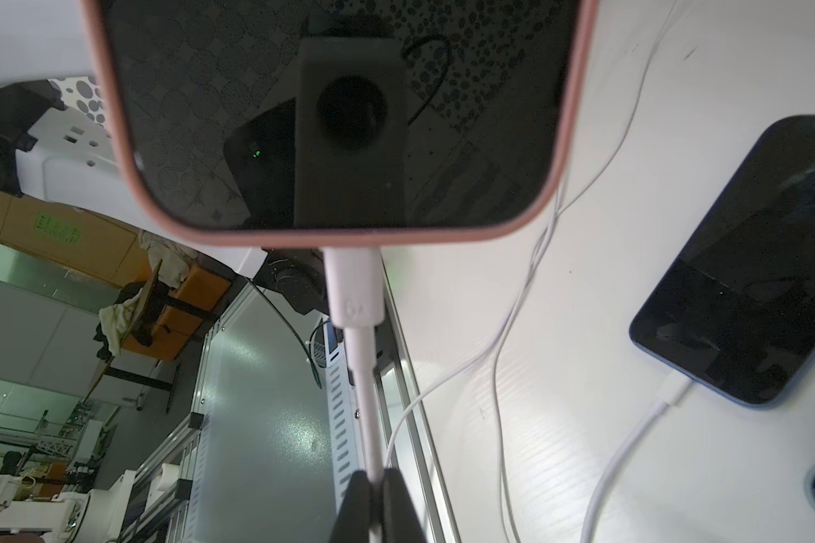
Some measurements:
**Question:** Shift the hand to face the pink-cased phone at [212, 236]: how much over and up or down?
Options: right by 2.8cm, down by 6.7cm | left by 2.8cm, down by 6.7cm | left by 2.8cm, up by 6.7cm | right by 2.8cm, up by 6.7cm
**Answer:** left by 2.8cm, up by 6.7cm

